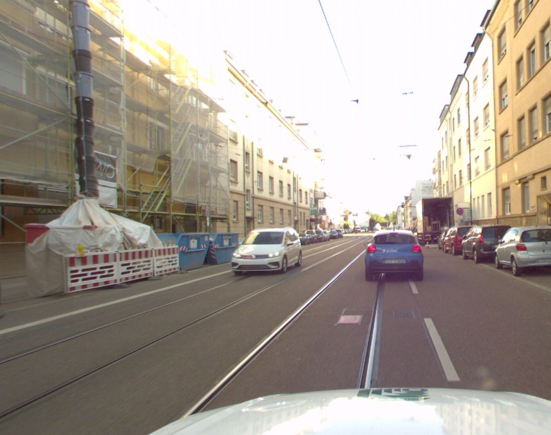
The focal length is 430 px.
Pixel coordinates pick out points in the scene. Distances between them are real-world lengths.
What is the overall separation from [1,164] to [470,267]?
14816 mm

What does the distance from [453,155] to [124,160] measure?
3723 cm

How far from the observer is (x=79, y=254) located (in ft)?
44.2

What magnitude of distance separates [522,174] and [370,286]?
1530 cm

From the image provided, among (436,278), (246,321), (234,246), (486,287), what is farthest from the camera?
(234,246)

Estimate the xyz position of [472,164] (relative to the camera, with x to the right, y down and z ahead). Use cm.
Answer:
(1717, -464, 3509)

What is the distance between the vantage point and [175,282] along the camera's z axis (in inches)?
584

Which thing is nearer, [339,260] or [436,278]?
[436,278]

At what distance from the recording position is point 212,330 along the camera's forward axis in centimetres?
710

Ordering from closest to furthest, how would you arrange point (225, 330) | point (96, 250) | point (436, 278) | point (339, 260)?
point (225, 330) → point (436, 278) → point (96, 250) → point (339, 260)

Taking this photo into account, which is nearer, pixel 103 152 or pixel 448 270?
pixel 448 270

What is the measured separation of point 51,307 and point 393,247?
801 centimetres

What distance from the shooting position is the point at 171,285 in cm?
1390

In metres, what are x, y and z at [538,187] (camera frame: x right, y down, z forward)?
(12.85, -1.49, 18.93)

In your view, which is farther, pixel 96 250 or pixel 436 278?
pixel 96 250

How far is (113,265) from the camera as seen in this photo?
13.9 metres

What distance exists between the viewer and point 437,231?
34.1 metres

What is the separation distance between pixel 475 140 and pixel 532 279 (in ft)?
86.9

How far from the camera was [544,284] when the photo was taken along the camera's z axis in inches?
375

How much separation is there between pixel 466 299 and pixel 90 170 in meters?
12.8

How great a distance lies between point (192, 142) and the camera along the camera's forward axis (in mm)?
25687

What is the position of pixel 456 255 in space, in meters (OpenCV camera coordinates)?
(9.72, 2.01, 21.75)

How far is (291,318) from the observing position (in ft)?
24.3
